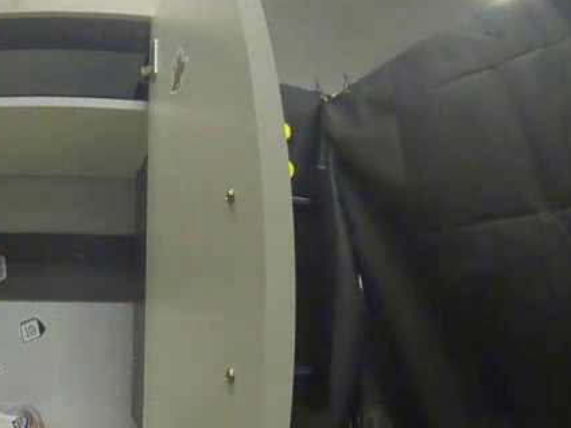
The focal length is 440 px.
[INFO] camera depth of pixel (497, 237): 30.7 inches
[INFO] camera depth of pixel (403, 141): 41.5 inches
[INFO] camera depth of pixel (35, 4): 16.7 inches
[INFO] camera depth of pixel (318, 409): 39.5 inches
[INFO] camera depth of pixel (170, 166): 13.7 inches
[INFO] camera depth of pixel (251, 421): 6.5 inches
